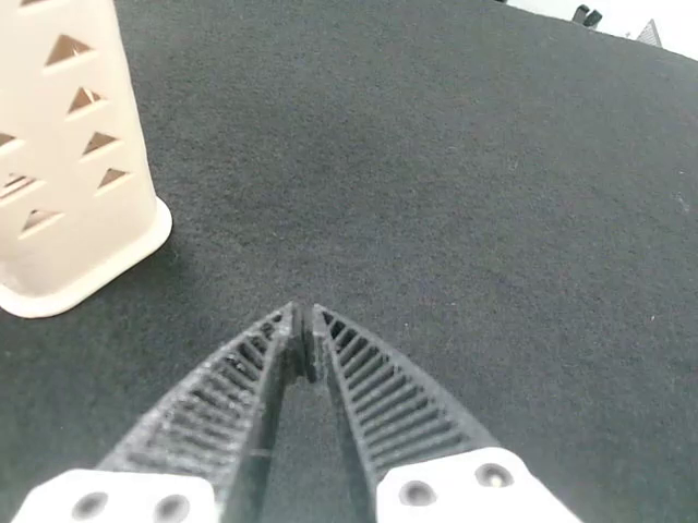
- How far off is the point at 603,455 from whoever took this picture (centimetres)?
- About 17.9 centimetres.
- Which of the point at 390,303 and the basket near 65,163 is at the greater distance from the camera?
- I'd go with the point at 390,303.
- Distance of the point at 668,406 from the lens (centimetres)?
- I'd say 19.3 centimetres.
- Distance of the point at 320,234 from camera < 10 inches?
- Yes
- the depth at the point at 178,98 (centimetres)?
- I'd say 26.1 centimetres.
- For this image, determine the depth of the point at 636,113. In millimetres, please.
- 300 millimetres, roughly.
